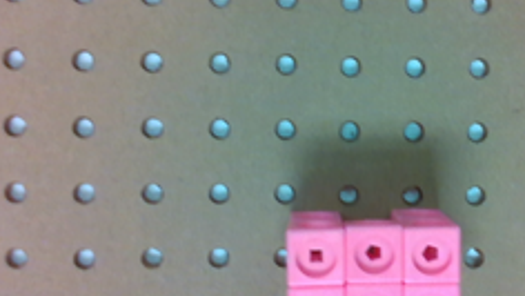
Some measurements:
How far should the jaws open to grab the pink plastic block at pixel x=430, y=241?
1.9 centimetres
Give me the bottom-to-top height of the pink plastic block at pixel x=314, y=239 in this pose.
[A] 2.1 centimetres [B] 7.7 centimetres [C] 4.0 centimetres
[C] 4.0 centimetres
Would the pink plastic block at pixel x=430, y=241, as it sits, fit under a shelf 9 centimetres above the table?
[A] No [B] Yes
[B] Yes
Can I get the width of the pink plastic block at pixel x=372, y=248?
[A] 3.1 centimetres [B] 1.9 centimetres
[B] 1.9 centimetres
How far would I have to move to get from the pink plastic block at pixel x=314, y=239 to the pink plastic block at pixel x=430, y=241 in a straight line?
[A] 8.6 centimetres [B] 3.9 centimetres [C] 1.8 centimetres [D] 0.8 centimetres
[B] 3.9 centimetres
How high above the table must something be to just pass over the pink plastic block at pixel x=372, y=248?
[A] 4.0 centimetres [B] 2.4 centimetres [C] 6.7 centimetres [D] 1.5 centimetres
[A] 4.0 centimetres
